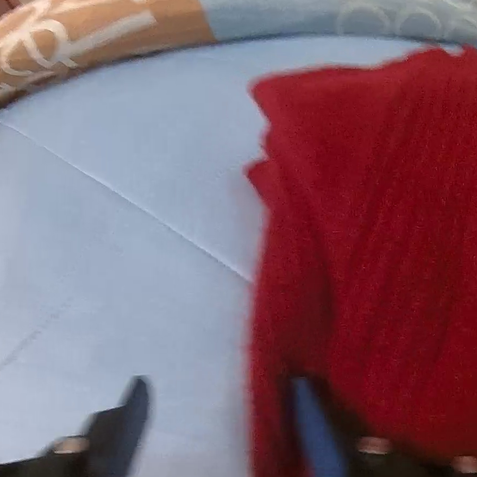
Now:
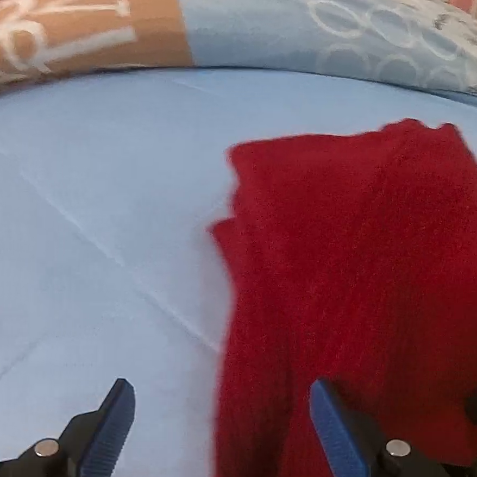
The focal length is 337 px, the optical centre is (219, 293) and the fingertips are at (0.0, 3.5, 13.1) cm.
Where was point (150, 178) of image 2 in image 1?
[183, 136]
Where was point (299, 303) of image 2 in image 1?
[333, 224]
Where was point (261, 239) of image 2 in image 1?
[290, 166]
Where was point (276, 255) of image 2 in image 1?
[306, 178]
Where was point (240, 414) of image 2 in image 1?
[276, 352]
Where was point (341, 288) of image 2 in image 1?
[375, 202]
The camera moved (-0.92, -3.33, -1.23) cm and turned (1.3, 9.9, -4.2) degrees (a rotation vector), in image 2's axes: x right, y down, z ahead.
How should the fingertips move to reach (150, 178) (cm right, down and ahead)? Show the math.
In image 1: (183, 136)
Lens distortion: too large to triangulate
Depth ≈ 28.3 cm
Right of the camera ≈ -6.1 cm
Down from the camera ≈ -10.2 cm
Offset = (right, down, depth) - fingertips = (-6.1, -10.2, 28.3) - (0.0, 3.5, 13.1) = (-6.1, -13.7, 15.2) cm
Between the fingers? no
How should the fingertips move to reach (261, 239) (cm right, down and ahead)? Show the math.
In image 1: (290, 166)
Lens distortion: too large to triangulate
Depth ≈ 17.8 cm
Right of the camera = (x - centre x) × depth / focal length = (261 - 219) × 17.8 / 337 = 2.2 cm
Down from the camera = (y - centre y) × depth / focal length = (239 - 293) × 17.8 / 337 = -2.9 cm
Offset = (right, down, depth) - fingertips = (2.2, -2.9, 17.8) - (0.0, 3.5, 13.1) = (2.2, -6.4, 4.7) cm
Between the fingers? no
